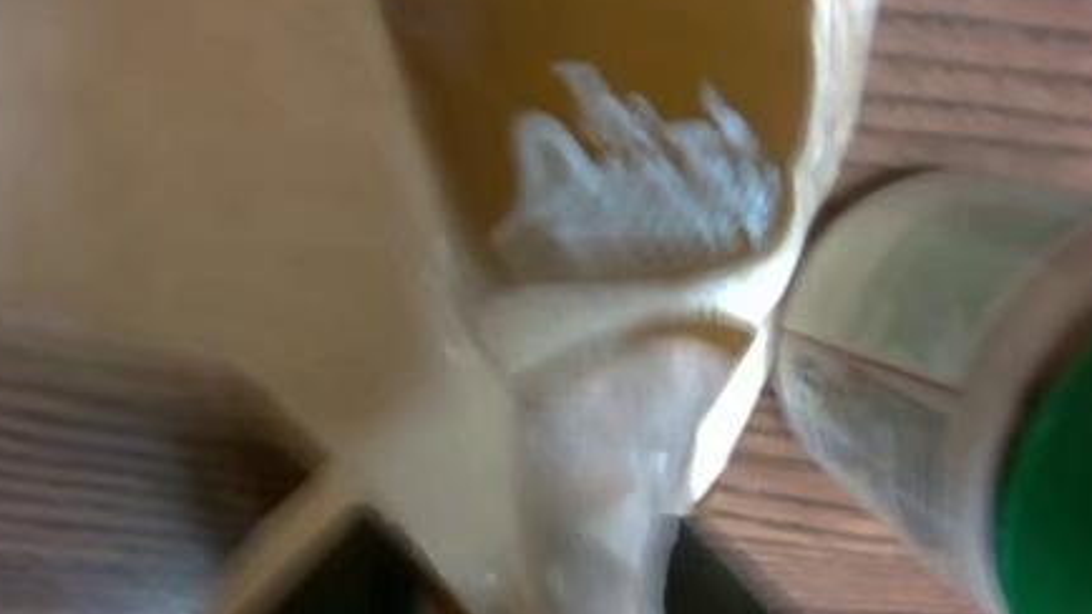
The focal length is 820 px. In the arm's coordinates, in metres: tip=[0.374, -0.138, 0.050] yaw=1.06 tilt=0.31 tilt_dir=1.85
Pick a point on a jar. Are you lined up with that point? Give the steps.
Jar: pixel (1055, 353)
Where the gripper would land: (492, 467)
Error right in the picture ≈ 0.066 m
Error up in the picture ≈ 0.021 m
Picture right, in the arm's axes = (cos(yaw), sin(yaw)) = (cos(1.06), sin(1.06)) = (0.489, 0.872)
Picture up, in the arm's axes = (-sin(yaw), cos(yaw)) = (-0.872, 0.489)
Move = error right × picture right + error up × picture up = 0.066 × (0.489, 0.872) + 0.021 × (-0.872, 0.489) = (0.014, 0.068) m
Target = tip + move = (0.374, -0.138) + (0.014, 0.068) = (0.388, -0.070) m
Distance to move = √(0.014² + 0.068²) = 0.069 m
Lined up (within 0.02 m)? 0.069 ≥ 0.02, so no
